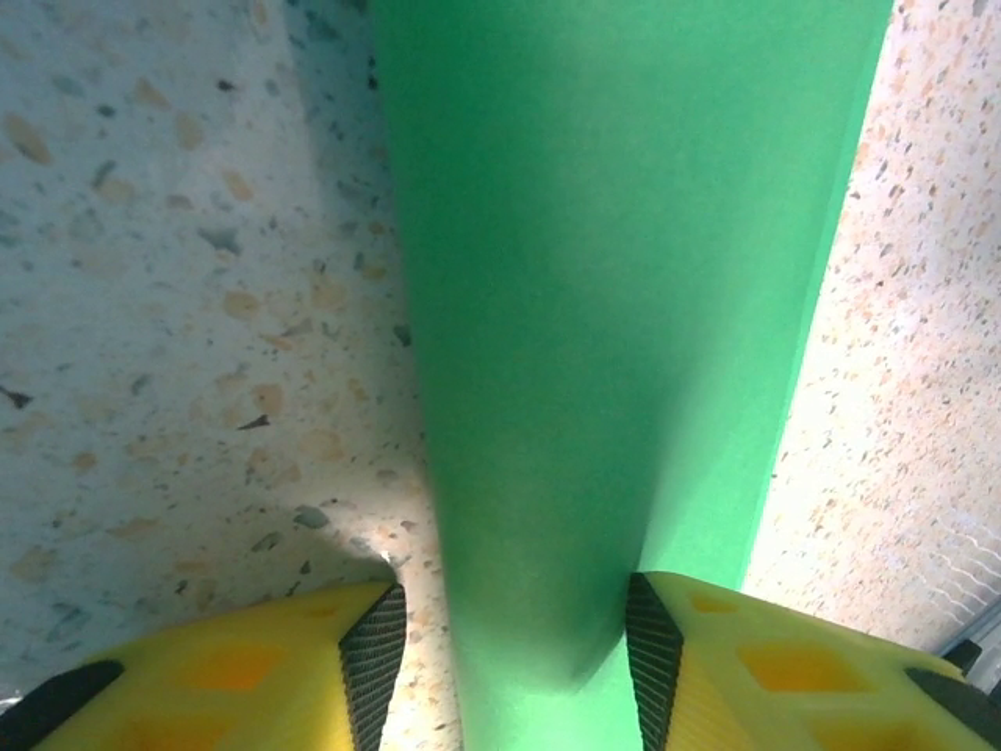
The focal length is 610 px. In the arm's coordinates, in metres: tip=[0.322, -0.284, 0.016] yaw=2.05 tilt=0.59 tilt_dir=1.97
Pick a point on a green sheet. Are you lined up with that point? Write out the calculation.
Green sheet: pixel (585, 136)
Spot straight below the gripper: (508, 598)
Offset right in the image ~ 0.003 m
Offset up in the image ~ 0.067 m
Image right, in the arm's axes = (cos(yaw), sin(yaw)) = (cos(2.05), sin(2.05)) = (-0.461, 0.887)
Image up, in the arm's axes = (-sin(yaw), cos(yaw)) = (-0.887, -0.461)
Move = offset right * image right + offset up * image up = 0.003 * (-0.461, 0.887) + 0.067 * (-0.887, -0.461) = (-0.061, -0.028) m
New position = tip + move = (0.322, -0.284) + (-0.061, -0.028) = (0.261, -0.312) m
Distance to move = sqrt((-0.061)**2 + (-0.028)**2) = 0.067 m
Lined up (within 0.02 m)? 0.067 >= 0.02, so no
